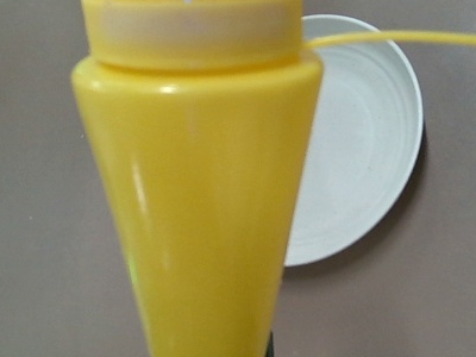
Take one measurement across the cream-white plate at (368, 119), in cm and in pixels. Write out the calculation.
Actual span ~ 15.1 cm
Edges: (346, 247), (377, 42)
Span in pixels = sqrt((377 - 346)**2 + (247 - 42)**2) = 207 px
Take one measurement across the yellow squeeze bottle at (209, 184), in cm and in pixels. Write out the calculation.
Actual span ~ 3.3 cm
Edges: (112, 210), (302, 160)
Span in pixels = sqrt((302 - 112)**2 + (210 - 160)**2) = 196 px
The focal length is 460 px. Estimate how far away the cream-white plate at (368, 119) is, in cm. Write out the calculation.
Distance = focal length * actual span / span in pixels = 460 * 15.1 / 207 = 33.6 cm
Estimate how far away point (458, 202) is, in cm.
29.7
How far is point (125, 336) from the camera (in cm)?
40.6
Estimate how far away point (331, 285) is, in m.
0.33
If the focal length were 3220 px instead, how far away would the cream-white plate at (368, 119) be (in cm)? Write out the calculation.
Distance = focal length * actual span / span in pixels = 3220 * 15.1 / 207 = 234.9 cm
